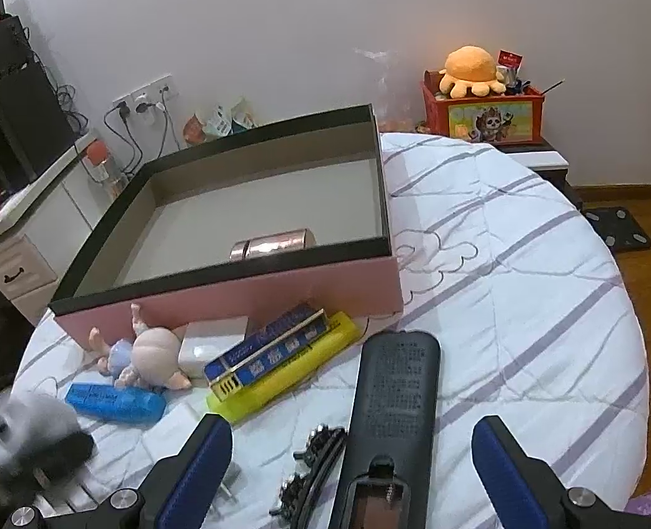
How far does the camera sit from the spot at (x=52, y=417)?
0.130 m.

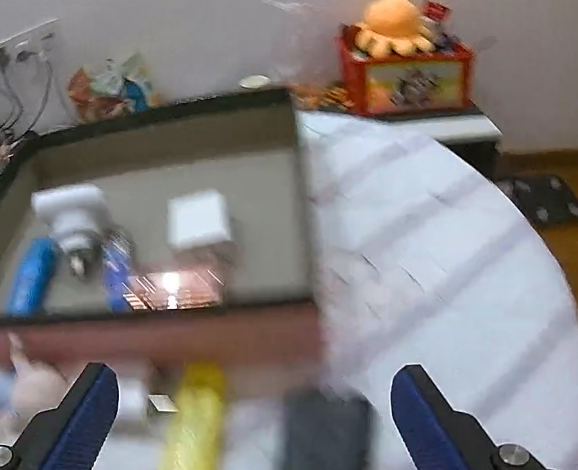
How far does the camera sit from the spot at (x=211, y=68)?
1.155 m.

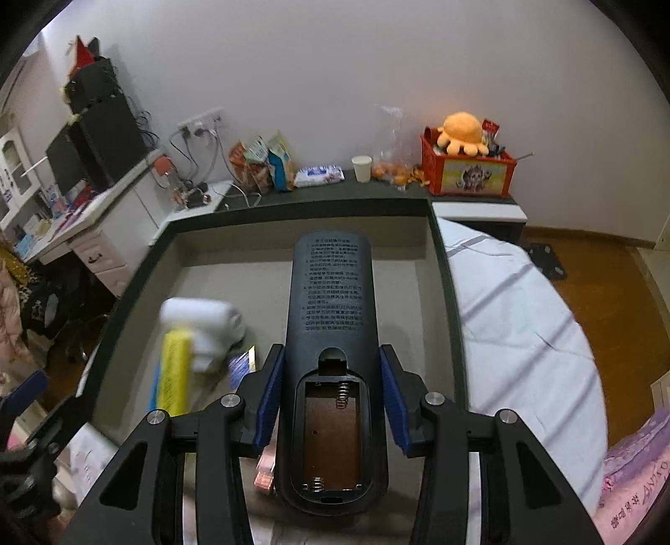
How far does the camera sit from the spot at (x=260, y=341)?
0.203 m.

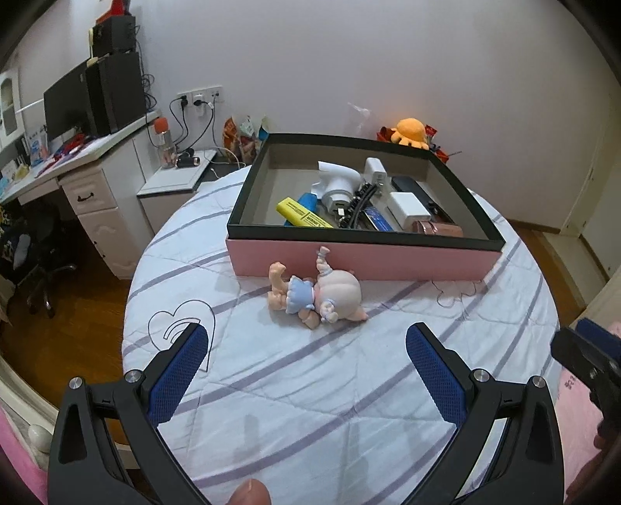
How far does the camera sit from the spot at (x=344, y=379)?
0.159 m.

